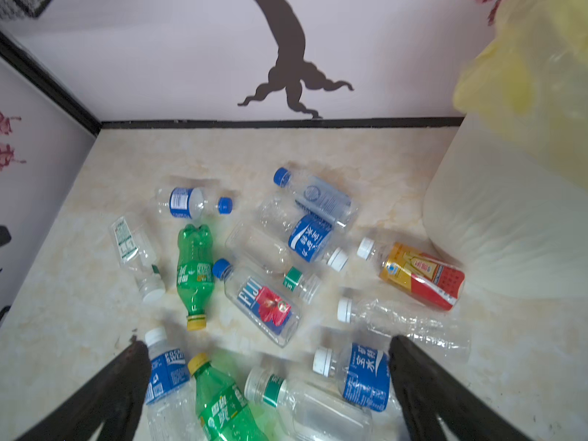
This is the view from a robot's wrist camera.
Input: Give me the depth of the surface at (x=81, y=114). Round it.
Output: approx. 61 cm
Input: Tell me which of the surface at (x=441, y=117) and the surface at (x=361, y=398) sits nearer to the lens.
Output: the surface at (x=361, y=398)
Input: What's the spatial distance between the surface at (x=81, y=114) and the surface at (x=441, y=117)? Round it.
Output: approx. 89 cm
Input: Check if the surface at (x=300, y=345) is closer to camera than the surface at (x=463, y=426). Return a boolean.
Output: false
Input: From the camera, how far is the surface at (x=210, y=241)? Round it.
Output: approx. 43 cm
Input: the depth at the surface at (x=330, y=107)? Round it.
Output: approx. 54 cm
